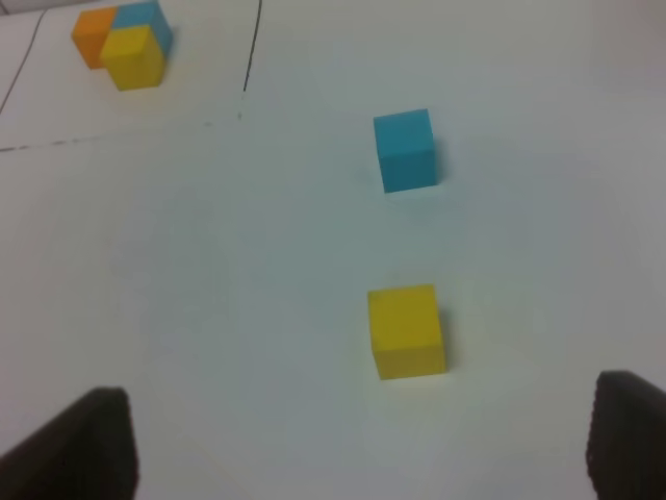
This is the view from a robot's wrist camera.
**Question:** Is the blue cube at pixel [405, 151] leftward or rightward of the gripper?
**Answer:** I'm going with right.

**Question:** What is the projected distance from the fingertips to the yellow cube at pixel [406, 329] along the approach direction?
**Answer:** That'd be 20.4 cm.

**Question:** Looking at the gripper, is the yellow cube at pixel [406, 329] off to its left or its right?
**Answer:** Right, I think.

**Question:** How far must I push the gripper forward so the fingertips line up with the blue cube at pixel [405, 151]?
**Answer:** Around 31.6 cm to go.

